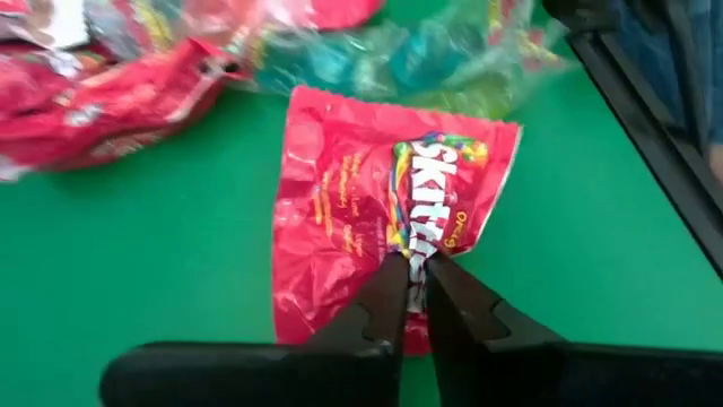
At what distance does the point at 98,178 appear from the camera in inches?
5.05

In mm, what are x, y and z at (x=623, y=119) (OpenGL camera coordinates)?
(97, 33, -136)

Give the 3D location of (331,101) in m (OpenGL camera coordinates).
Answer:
(-0.010, 0.033, -0.116)

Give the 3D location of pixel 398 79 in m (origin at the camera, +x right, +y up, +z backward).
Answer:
(0.013, 0.048, -0.139)

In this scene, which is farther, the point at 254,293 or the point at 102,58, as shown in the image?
the point at 102,58

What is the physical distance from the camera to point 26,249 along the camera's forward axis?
0.389 feet

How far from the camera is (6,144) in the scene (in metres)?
0.107

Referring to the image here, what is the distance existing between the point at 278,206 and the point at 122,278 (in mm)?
56

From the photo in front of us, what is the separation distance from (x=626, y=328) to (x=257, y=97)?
147 mm

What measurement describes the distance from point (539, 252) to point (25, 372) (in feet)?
0.519

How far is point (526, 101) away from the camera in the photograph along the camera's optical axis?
0.139m

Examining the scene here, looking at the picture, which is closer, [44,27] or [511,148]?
[511,148]

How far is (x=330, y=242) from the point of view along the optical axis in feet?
0.343

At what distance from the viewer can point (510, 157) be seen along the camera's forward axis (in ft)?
0.358

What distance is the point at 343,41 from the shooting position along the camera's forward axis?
14.5 centimetres

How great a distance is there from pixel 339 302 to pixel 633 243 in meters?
0.098

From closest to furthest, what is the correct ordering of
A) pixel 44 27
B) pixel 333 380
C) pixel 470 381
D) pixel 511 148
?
pixel 333 380 → pixel 470 381 → pixel 511 148 → pixel 44 27

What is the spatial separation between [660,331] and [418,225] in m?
0.081

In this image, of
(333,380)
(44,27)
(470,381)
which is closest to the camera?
(333,380)

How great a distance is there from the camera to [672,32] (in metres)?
0.125

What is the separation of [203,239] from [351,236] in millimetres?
51

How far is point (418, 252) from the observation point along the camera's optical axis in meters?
0.100

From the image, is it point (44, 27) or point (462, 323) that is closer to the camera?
point (462, 323)
